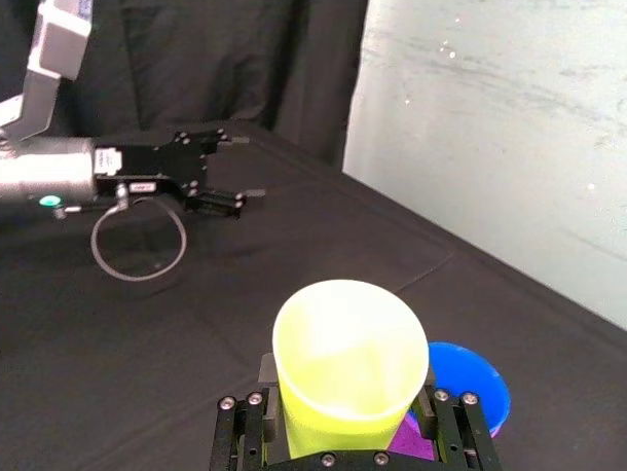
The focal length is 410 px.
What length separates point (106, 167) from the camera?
35.5 cm

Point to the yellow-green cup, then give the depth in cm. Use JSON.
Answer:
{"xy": [344, 359], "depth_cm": 17.9}

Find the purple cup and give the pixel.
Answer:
[417,438]

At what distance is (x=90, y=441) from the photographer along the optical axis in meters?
0.28

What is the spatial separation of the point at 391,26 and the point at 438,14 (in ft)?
0.40

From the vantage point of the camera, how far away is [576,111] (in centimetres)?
62.6

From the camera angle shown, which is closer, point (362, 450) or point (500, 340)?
point (362, 450)

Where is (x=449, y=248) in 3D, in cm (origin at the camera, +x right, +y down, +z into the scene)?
(17.8, 1.7, 52.6)

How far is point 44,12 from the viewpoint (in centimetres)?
24.5

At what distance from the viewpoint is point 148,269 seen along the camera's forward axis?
44.1 cm

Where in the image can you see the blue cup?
(471, 385)

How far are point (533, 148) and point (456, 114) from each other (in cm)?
16.6

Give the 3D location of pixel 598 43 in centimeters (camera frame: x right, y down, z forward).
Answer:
(41.6, -28.0, 58.2)

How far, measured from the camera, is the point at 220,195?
378 mm

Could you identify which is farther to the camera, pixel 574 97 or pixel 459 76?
pixel 459 76

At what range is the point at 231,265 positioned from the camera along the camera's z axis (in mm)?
459

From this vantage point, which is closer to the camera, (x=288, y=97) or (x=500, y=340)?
(x=500, y=340)

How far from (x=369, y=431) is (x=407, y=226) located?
1.472ft

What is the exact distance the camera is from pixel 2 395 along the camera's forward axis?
30.5cm

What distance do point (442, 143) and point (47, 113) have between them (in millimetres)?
716
